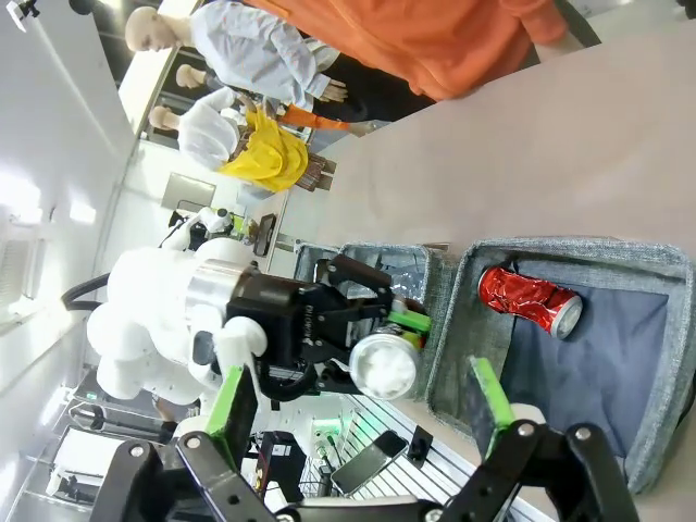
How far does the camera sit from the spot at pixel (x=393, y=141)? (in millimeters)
903 mm.
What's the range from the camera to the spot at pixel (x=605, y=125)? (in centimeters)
39.2 cm.
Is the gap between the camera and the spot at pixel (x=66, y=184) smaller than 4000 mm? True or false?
True.
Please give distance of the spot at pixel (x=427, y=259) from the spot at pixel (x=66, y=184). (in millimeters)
3670 mm.
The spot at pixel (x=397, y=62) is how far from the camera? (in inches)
25.7 in.
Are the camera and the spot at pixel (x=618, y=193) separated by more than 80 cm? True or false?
False.
